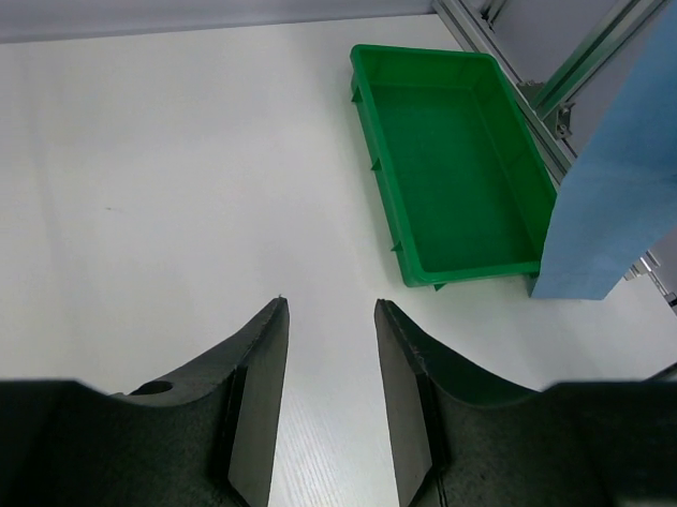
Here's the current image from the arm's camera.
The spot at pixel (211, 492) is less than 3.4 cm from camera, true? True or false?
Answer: false
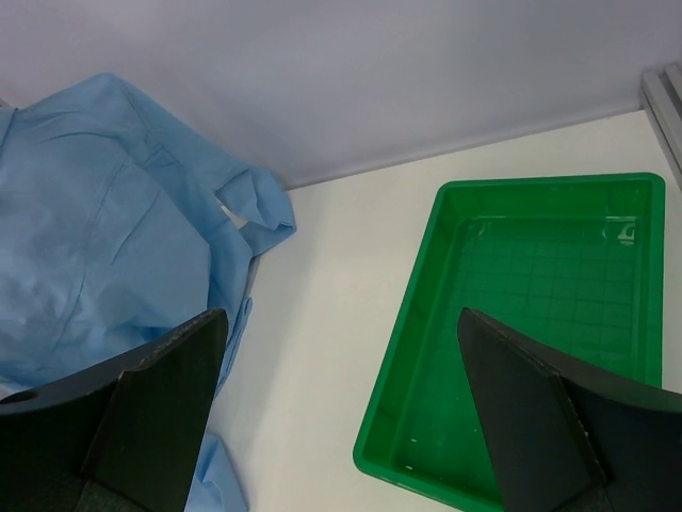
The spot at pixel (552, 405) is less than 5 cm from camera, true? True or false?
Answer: false
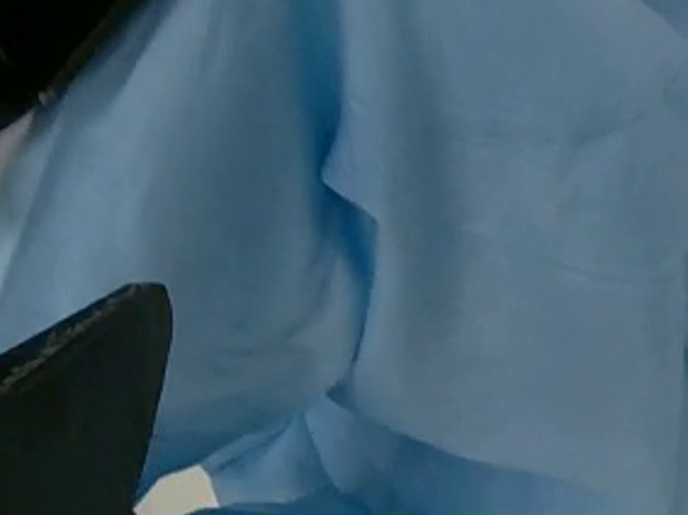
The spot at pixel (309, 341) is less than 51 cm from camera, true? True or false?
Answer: true
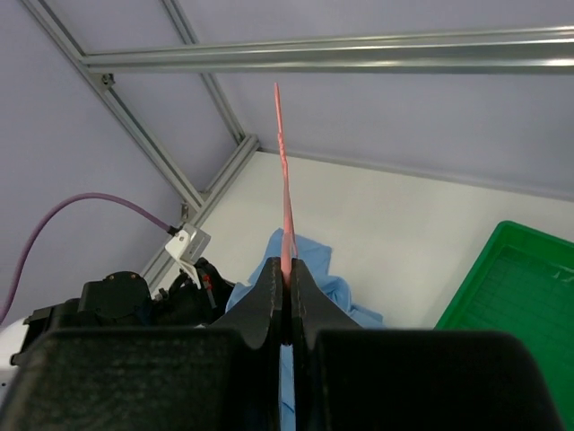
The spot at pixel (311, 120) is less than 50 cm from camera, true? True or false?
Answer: false
